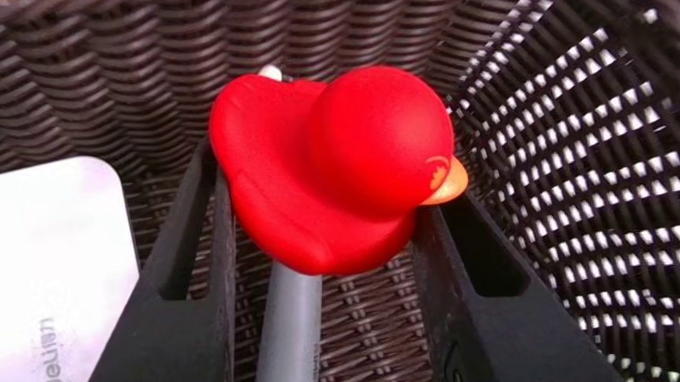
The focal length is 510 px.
Out of the flat white case @ (26, 285) and the small red duck @ (325, 169), which is closer in?
The small red duck
which of point (295, 129) and the basket floor @ (377, 337) does the camera see from farther away
The basket floor @ (377, 337)
Of point (79, 268) and point (524, 296), which one is farther from the camera?
Point (79, 268)
What depth would a depth sensor at the camera report for point (147, 64)? A rough figure will do.
15 cm
Point (31, 205) and point (411, 104): which one is nearer to the camera?
Point (411, 104)
Checking: how far is point (302, 138) from my camera right now? A rough figure will do.
10 cm
